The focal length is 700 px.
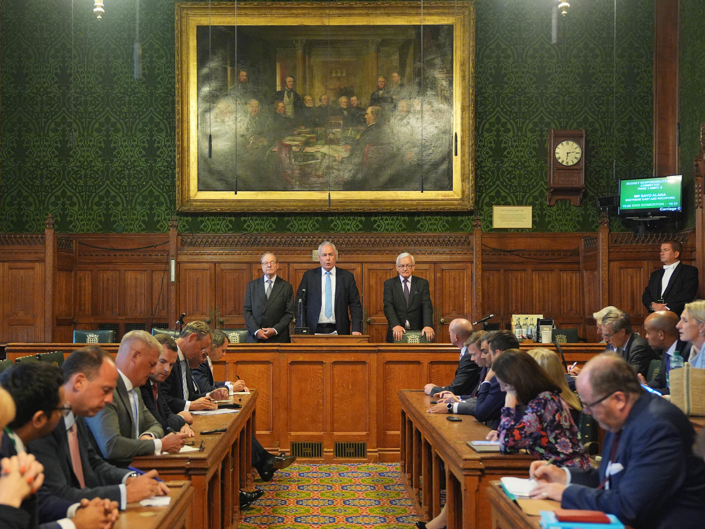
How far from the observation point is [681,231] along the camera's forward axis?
9.25 m

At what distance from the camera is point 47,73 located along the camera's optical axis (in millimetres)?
10065

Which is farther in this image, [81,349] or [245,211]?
[245,211]

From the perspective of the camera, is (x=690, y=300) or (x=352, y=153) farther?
(x=352, y=153)

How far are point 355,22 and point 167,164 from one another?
341 cm

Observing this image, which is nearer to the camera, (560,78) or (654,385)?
(654,385)

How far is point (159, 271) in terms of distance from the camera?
32.9 feet

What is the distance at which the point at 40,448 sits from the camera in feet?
8.27

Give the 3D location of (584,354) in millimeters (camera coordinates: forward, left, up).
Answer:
(7242, -2391, -924)

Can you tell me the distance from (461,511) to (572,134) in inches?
295

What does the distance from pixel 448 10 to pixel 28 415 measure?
9.17 m

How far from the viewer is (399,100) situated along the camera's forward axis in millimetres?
10068

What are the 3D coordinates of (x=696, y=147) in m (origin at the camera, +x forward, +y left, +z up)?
(9.14, -4.46, 1.52)

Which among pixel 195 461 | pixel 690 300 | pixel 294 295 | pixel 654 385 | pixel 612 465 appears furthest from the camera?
pixel 294 295

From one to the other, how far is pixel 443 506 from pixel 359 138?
646cm

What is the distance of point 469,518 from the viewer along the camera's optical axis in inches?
133

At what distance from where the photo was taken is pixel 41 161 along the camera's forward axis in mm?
10048

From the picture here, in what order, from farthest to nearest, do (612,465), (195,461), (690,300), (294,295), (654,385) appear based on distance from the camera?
(294,295), (690,300), (654,385), (195,461), (612,465)

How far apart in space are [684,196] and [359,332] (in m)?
4.96

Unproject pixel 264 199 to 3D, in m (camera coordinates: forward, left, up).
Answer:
(10.03, 1.26, 0.94)

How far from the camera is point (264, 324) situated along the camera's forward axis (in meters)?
7.86

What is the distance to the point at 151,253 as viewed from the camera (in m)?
10.0

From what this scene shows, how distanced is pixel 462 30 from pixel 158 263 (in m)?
5.49
